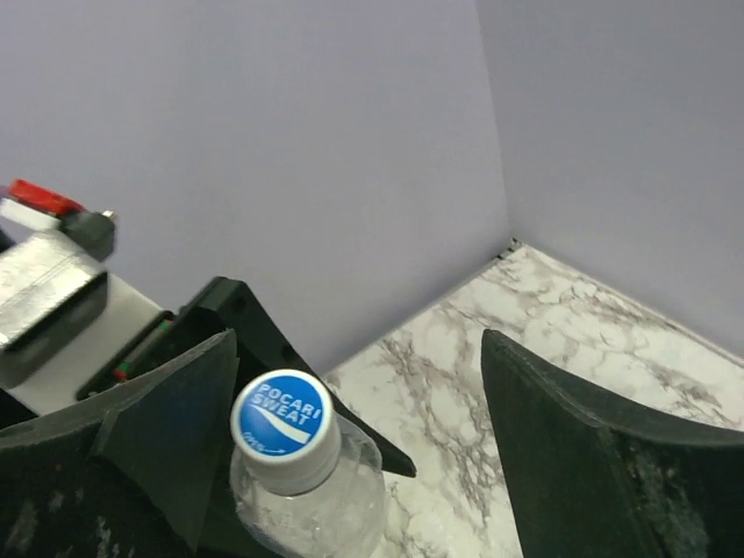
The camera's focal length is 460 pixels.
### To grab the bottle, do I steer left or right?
Left.

